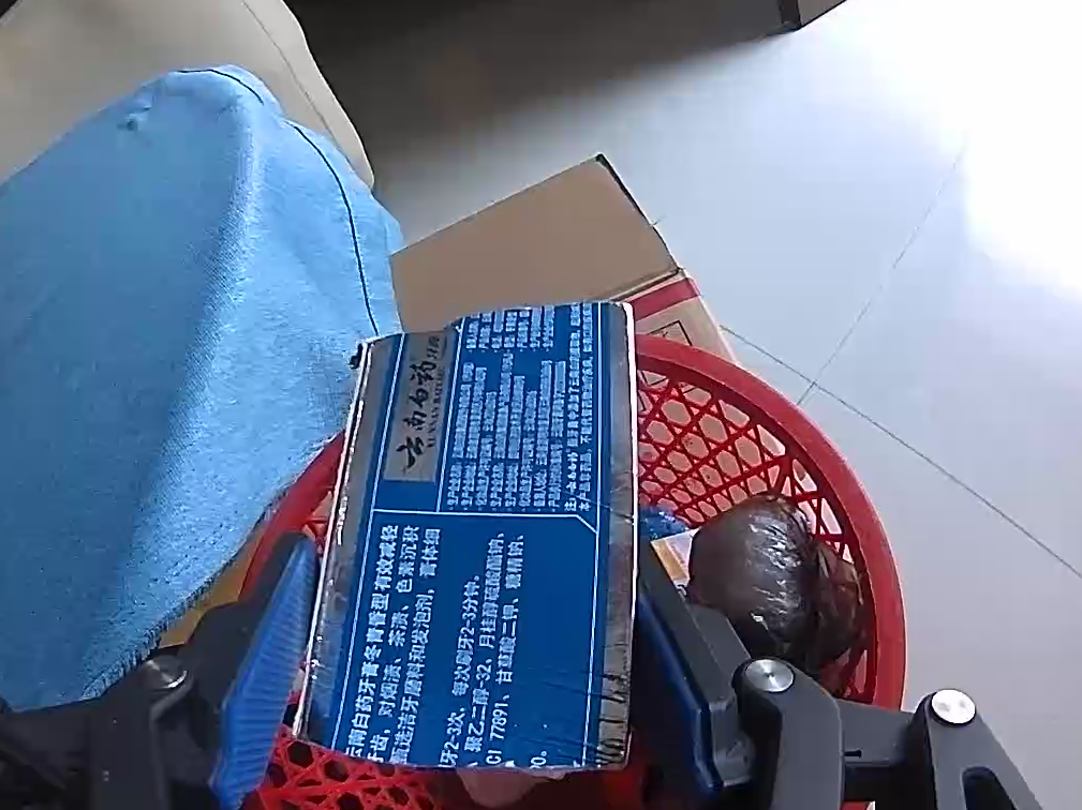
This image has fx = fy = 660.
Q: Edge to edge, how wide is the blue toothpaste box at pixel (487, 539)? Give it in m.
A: About 0.053 meters
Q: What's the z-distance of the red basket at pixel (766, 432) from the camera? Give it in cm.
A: About 20.7 centimeters
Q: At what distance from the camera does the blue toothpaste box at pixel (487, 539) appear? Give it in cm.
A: About 11.0 centimeters
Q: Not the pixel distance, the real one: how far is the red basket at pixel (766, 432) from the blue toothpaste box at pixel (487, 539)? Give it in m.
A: About 0.140 meters
